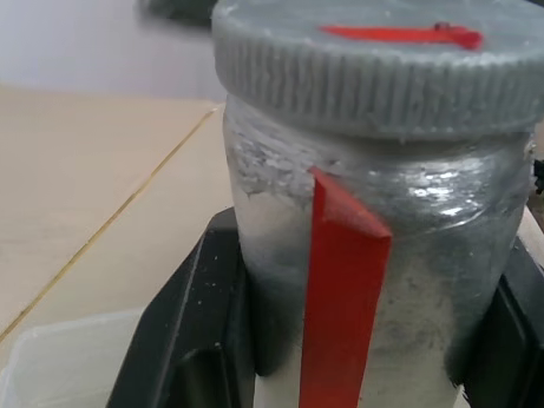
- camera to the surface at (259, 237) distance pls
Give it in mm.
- It's 64 mm away.
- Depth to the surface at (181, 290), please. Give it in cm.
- 6.8 cm or so.
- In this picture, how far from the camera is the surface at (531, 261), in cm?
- Looks like 7.0 cm.
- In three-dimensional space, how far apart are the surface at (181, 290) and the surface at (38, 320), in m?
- About 0.303 m, straight-line.
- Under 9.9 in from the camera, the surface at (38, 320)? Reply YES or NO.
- NO
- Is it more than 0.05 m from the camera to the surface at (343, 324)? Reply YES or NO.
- YES
